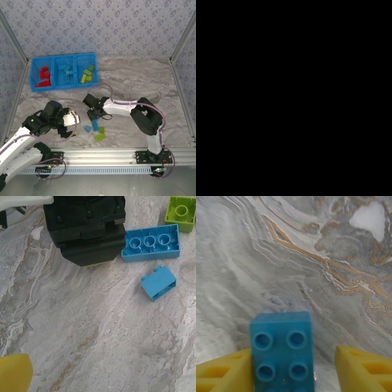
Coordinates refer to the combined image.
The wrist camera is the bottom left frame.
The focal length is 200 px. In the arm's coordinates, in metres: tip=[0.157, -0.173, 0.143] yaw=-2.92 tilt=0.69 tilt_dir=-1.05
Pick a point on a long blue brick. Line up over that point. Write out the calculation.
Long blue brick: at (151, 244)
Spot straight below the gripper: (159, 347)
Offset right in the picture ≈ -0.003 m
Offset up in the picture ≈ 0.113 m
Picture right, in the arm's axes = (cos(yaw), sin(yaw)) = (cos(-2.92), sin(-2.92)) = (-0.976, -0.220)
Picture up, in the arm's axes = (-sin(yaw), cos(yaw)) = (0.220, -0.976)
Move = offset right * picture right + offset up * picture up = -0.003 * (-0.976, -0.220) + 0.113 * (0.220, -0.976) = (0.028, -0.110) m
New position = tip + move = (0.157, -0.173) + (0.028, -0.110) = (0.185, -0.283) m
Distance to move = sqrt(0.028^2 + (-0.110)^2) = 0.114 m
Lined up before moving (within 0.02 m)? 0.114 >= 0.02, so no
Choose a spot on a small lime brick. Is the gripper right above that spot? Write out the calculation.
Small lime brick: at (182, 213)
Spot straight below the gripper: (159, 347)
Offset right in the picture ≈ 0.032 m
Offset up in the picture ≈ 0.148 m
Picture right, in the arm's axes = (cos(yaw), sin(yaw)) = (cos(-2.92), sin(-2.92)) = (-0.976, -0.220)
Picture up, in the arm's axes = (-sin(yaw), cos(yaw)) = (0.220, -0.976)
Move = offset right * picture right + offset up * picture up = 0.032 * (-0.976, -0.220) + 0.148 * (0.220, -0.976) = (0.001, -0.151) m
New position = tip + move = (0.157, -0.173) + (0.001, -0.151) = (0.158, -0.324) m
Distance to move = sqrt(0.001^2 + (-0.151)^2) = 0.151 m
Lined up (within 0.02 m)? 0.151 >= 0.02, so no
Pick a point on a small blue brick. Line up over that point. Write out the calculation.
Small blue brick: at (159, 282)
Spot straight below the gripper: (159, 347)
Offset right in the picture ≈ 0.005 m
Offset up in the picture ≈ 0.063 m
Picture right, in the arm's axes = (cos(yaw), sin(yaw)) = (cos(-2.92), sin(-2.92)) = (-0.976, -0.220)
Picture up, in the arm's axes = (-sin(yaw), cos(yaw)) = (0.220, -0.976)
Move = offset right * picture right + offset up * picture up = 0.005 * (-0.976, -0.220) + 0.063 * (0.220, -0.976) = (0.009, -0.063) m
New position = tip + move = (0.157, -0.173) + (0.009, -0.063) = (0.166, -0.236) m
Distance to move = sqrt(0.009^2 + (-0.063)^2) = 0.064 m
Lined up before moving (within 0.02 m)? 0.064 >= 0.02, so no
